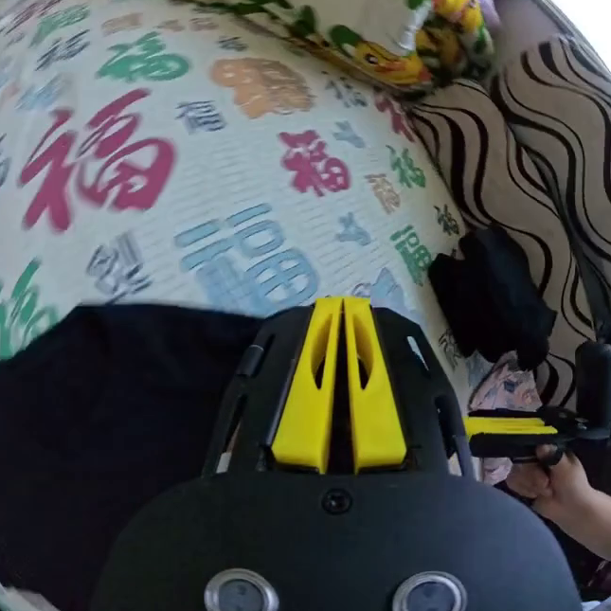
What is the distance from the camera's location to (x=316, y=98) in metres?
0.43

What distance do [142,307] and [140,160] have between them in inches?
7.47

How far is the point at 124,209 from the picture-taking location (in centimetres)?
26.3

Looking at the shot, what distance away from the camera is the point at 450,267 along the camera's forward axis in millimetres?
438

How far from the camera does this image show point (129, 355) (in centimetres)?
23.8

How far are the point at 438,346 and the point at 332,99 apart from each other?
0.55 metres

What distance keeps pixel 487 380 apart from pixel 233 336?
539mm

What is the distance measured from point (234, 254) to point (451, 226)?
508 millimetres

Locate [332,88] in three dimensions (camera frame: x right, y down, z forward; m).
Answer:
(0.042, -0.475, 0.464)

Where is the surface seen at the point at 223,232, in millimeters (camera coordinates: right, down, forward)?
(-103, -88, 314)

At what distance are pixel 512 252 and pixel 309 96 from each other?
52.2cm

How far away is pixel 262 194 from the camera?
13.67 inches

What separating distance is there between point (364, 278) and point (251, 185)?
0.21m

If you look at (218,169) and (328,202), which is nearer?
(218,169)

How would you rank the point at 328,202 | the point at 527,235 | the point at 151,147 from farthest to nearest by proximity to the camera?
the point at 527,235
the point at 328,202
the point at 151,147

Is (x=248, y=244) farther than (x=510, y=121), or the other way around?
(x=510, y=121)

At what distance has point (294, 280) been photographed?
0.34 meters

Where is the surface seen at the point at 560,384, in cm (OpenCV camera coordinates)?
(69.7, 23.5, 50.0)

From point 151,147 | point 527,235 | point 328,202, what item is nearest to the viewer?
point 151,147

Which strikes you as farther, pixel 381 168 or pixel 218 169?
pixel 381 168

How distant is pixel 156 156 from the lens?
288 millimetres

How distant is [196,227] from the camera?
0.30m

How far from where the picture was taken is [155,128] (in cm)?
29.1
